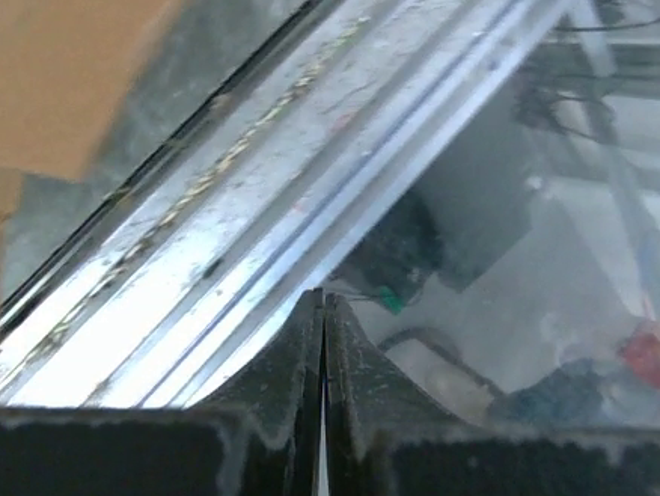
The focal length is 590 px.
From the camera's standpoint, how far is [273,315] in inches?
10.74

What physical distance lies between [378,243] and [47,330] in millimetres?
154

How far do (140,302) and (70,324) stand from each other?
2.8 cm

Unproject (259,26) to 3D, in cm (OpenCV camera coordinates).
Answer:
(-2.8, -8.8, 23.1)

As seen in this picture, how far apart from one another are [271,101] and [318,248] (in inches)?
2.79

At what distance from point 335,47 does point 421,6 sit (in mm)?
49

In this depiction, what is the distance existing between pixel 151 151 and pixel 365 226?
0.108 metres

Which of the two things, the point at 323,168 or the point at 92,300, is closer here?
the point at 92,300

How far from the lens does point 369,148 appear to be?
0.897 feet

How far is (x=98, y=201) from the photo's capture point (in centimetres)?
22.0

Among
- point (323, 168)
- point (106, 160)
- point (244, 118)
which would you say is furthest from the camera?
point (323, 168)

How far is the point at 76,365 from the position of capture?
234 millimetres

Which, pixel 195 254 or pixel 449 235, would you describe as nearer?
pixel 195 254

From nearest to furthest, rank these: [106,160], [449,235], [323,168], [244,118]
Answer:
1. [106,160]
2. [244,118]
3. [323,168]
4. [449,235]

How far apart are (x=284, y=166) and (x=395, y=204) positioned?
67 millimetres

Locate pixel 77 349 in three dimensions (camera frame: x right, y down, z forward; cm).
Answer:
(-9.9, 4.0, 23.2)

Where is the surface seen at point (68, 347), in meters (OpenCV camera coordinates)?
(-0.102, 0.039, 0.230)

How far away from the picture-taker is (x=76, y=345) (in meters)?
0.232

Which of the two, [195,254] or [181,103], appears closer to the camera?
[181,103]

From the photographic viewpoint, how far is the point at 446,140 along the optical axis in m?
0.296

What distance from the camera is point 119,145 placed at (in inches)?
8.59

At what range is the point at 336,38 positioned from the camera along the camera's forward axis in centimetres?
24.9

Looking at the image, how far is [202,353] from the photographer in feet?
0.855
